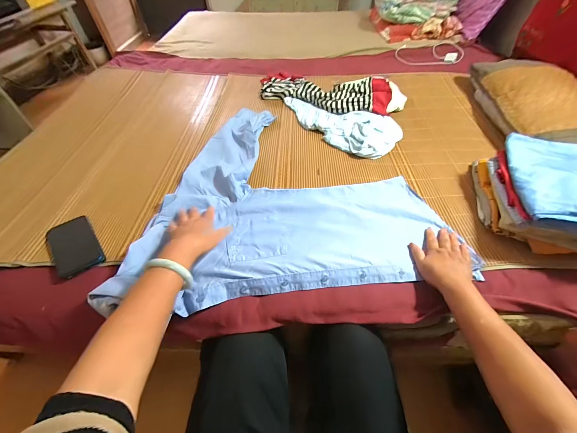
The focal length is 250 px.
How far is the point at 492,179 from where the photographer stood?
2.031 feet

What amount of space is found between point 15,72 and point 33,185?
1500 millimetres

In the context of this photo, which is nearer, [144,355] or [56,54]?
[144,355]

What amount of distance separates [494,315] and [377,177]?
1.406 ft

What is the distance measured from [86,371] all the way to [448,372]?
33.86 inches

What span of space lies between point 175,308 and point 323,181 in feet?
1.549

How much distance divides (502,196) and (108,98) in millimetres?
1253

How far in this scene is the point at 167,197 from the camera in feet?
1.915

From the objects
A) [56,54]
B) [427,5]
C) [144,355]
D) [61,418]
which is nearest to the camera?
[61,418]

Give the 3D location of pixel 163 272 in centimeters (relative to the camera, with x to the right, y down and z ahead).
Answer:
(-18.6, 8.4, 37.0)

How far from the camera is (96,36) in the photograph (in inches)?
78.69

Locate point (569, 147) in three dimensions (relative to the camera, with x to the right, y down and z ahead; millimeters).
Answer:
(670, -164, 595)

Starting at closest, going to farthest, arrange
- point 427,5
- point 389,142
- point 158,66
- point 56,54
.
1. point 389,142
2. point 158,66
3. point 427,5
4. point 56,54

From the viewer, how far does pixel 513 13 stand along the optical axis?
1291 mm

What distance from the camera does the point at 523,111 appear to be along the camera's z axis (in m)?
0.788

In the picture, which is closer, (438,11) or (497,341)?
(497,341)

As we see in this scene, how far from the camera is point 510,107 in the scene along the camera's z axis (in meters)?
0.817

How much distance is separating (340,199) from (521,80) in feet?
2.798

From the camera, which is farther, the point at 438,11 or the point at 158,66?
the point at 438,11

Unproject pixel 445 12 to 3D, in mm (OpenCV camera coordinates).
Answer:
(856, -1112, 1355)

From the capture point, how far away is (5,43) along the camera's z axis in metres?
1.402

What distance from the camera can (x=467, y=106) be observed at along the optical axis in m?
0.957

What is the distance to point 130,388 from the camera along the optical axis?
281 mm
